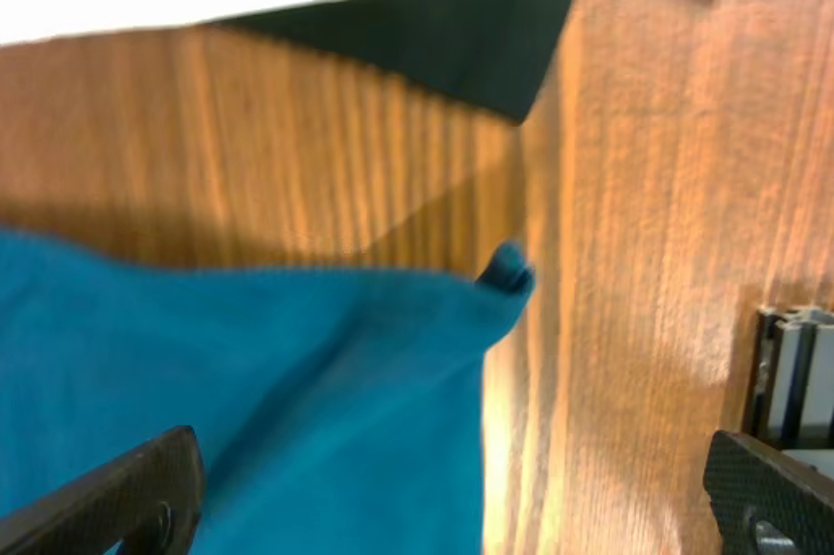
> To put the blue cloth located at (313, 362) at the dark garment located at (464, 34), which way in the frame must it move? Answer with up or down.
Up
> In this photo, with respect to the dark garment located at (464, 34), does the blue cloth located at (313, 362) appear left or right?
Left
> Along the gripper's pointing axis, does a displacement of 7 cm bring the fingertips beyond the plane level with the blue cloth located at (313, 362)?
No
